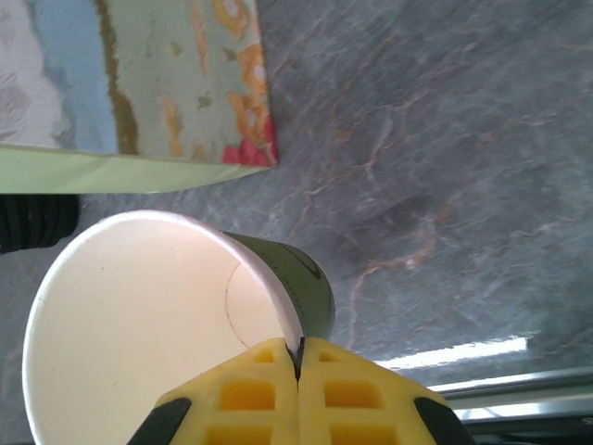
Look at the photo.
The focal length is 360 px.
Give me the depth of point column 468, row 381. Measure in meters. about 0.211m
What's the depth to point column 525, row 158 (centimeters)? about 18.7cm
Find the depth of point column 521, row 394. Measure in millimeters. about 197mm
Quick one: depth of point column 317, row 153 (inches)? about 9.8in
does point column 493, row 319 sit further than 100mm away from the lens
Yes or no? yes
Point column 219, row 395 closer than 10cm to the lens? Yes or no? yes
